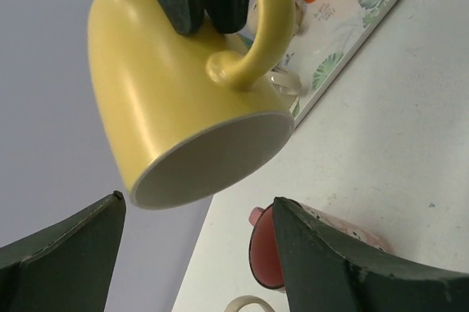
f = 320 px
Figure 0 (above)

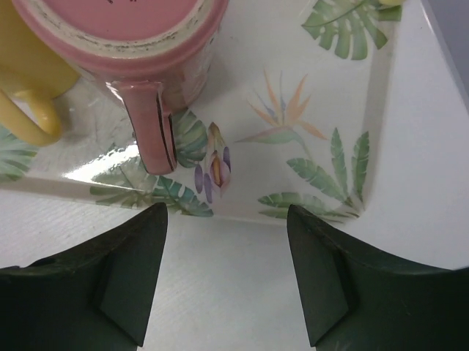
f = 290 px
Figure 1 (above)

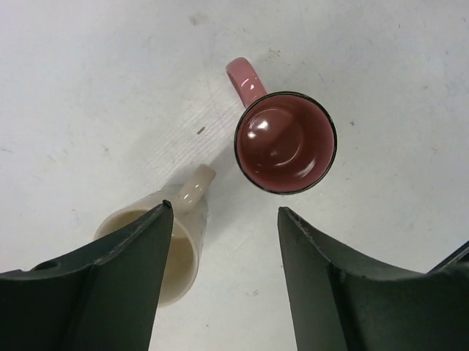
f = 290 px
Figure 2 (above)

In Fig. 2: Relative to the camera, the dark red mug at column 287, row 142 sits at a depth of 34.5 cm.
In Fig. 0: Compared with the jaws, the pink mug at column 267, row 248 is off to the right.
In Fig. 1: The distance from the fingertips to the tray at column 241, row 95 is 11.7 cm.
